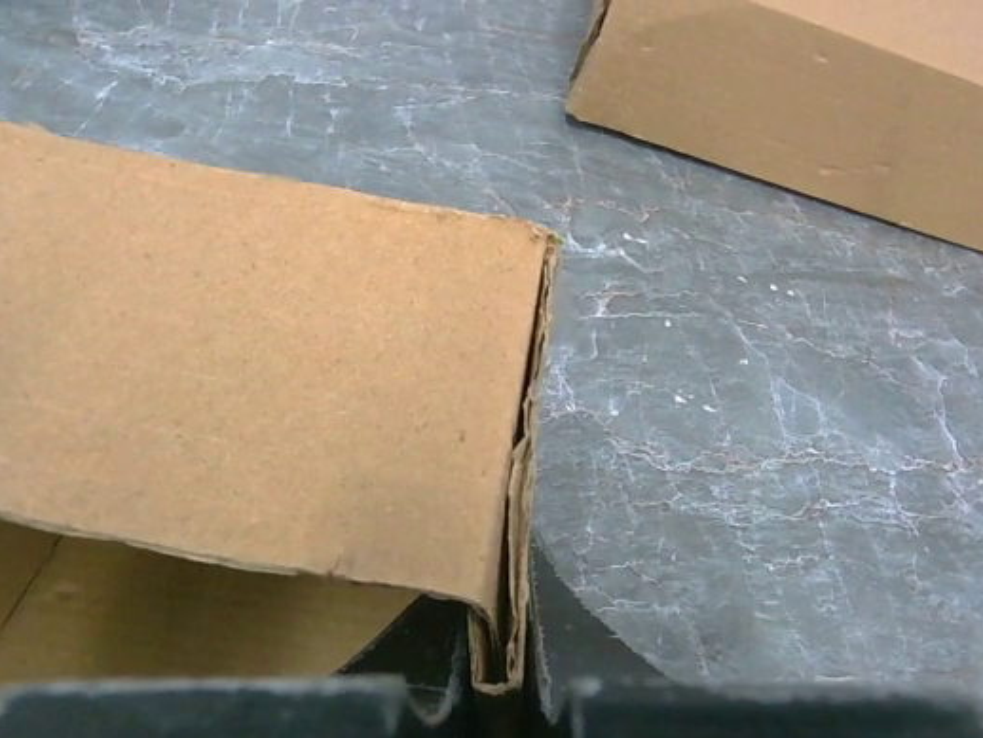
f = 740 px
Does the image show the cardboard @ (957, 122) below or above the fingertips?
above
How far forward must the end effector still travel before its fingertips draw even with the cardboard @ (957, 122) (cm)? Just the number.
20.7
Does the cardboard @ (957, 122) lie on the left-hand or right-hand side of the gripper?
right
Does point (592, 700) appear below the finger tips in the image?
yes
